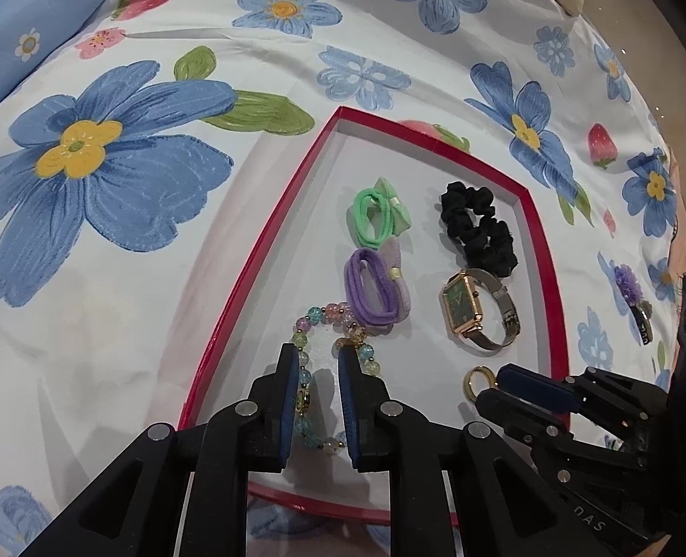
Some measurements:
Prompt: I want to know how far the red tray at (256, 272) is from the camera. Measure in inches.
Response: approximately 5.4 in

Prompt: Tell me which of pixel (488, 171) and the floral bedsheet at (96, 300) sits nearer to the lens.
Response: the floral bedsheet at (96, 300)

Prompt: What's nearer the camera in this picture, pixel (189, 407) or pixel (217, 300)?
Response: pixel (189, 407)

Prompt: How far apart, point to point, are the floral bedsheet at (96, 300) and the red tray at (256, 272) (inches)?
Response: approximately 3.5 in

Prompt: Depth order question: does pixel (330, 46) come after pixel (156, 164) going away from the camera? Yes or no?
Response: yes

Prompt: I want to know how far pixel (191, 234) is from the camera. Measure in inches.
Response: approximately 5.8 in

Prompt: Compute the depth of pixel (101, 122) in camera coordinates. Measure in inches.
Response: approximately 6.2 in

